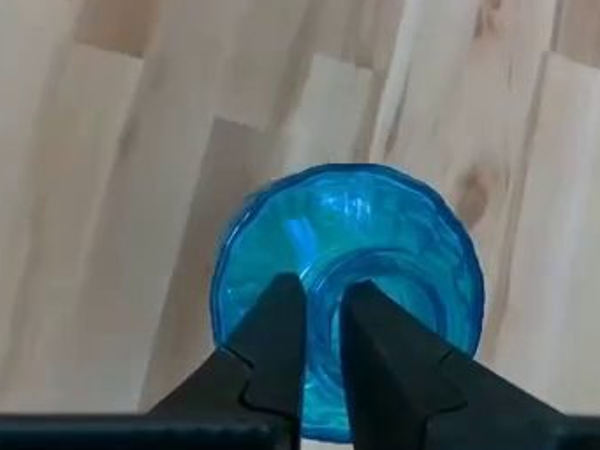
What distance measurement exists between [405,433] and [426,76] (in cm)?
29.0

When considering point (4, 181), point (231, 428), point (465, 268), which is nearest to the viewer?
point (231, 428)

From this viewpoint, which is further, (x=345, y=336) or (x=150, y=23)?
(x=150, y=23)

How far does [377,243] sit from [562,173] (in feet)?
0.883

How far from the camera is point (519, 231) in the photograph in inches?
13.22

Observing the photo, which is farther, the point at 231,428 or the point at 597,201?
the point at 597,201

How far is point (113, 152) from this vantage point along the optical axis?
29.3 centimetres

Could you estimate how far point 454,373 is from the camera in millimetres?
70

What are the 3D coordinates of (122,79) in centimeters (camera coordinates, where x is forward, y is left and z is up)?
(29.4, 9.4, 7.7)

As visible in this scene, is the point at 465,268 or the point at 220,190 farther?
the point at 220,190

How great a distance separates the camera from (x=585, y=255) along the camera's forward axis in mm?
343

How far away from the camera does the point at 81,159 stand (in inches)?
11.40

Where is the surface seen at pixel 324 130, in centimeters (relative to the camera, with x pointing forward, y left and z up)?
(31.5, -1.3, 5.2)

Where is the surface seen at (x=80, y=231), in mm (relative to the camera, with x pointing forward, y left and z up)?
(289, 113, -3)

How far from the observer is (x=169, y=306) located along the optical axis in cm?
29.7

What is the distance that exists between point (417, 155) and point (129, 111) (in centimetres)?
16.0

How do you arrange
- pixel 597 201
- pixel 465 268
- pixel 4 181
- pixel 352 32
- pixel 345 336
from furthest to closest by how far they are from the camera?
1. pixel 597 201
2. pixel 352 32
3. pixel 4 181
4. pixel 465 268
5. pixel 345 336

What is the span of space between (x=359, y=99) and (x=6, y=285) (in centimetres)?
21.1

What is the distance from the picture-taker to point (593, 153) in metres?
0.346

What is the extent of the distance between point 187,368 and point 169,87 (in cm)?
14.9

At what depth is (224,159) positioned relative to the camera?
0.304 metres

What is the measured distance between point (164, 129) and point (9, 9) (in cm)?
10.1

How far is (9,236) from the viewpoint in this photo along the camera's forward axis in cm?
28.2
